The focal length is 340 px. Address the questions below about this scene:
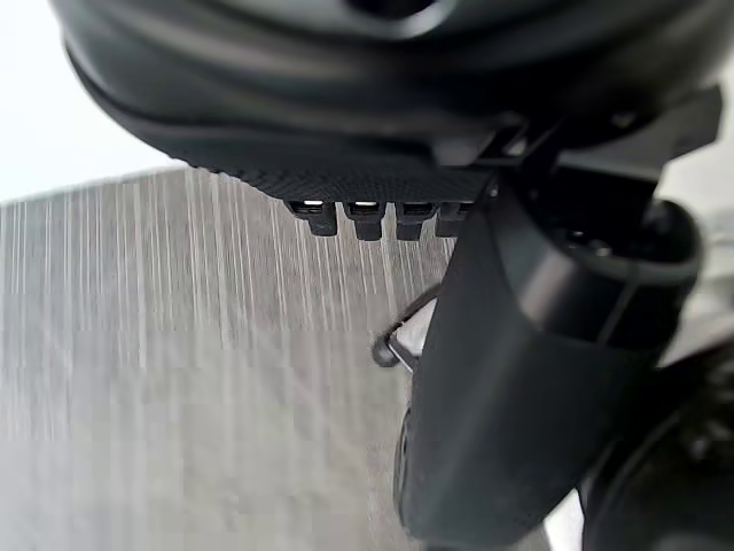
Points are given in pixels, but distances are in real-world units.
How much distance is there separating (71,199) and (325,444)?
70.8 cm

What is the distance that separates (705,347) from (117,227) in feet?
2.821

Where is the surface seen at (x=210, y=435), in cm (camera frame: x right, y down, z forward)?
(-31.1, 25.3, 61.2)

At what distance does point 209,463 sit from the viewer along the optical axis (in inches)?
23.89

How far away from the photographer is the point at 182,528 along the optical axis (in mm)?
596

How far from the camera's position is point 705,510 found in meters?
0.069

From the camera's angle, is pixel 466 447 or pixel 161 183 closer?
pixel 466 447

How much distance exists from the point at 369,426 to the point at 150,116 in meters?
0.598

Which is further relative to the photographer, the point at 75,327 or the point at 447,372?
the point at 75,327

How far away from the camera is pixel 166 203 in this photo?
675 mm

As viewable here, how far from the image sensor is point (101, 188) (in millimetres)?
689

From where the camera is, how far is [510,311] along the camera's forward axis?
0.048 meters

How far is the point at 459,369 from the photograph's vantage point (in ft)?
0.202

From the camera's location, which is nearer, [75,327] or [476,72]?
[476,72]

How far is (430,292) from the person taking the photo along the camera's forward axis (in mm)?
609

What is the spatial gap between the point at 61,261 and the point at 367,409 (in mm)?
671

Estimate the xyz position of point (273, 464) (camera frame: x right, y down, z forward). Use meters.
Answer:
(-0.193, 0.297, 0.599)

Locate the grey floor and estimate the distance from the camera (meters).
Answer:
(171, 379), 0.629 meters
